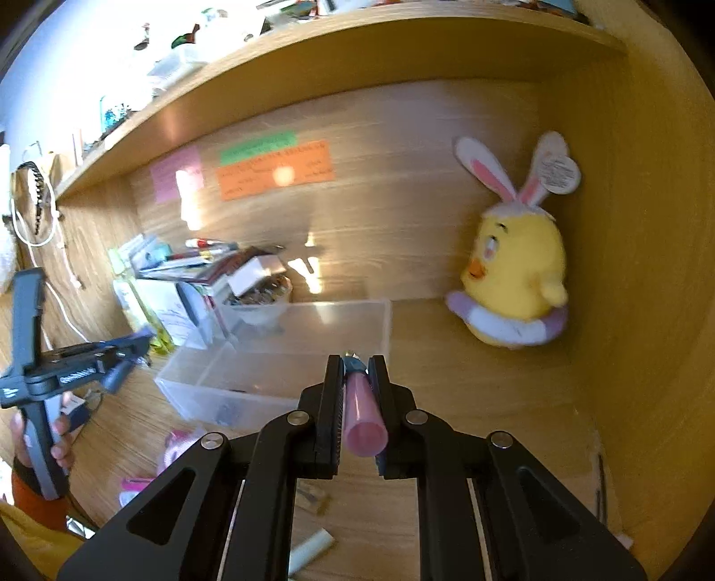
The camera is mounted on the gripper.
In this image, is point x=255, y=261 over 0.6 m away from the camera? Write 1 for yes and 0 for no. 0
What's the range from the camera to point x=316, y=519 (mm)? 180 mm.
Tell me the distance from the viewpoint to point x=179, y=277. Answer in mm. 358 mm.
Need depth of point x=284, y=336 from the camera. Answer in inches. 15.4 in.
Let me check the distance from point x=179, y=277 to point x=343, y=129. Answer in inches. 12.7 in.
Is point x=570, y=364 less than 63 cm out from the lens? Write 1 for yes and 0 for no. 1
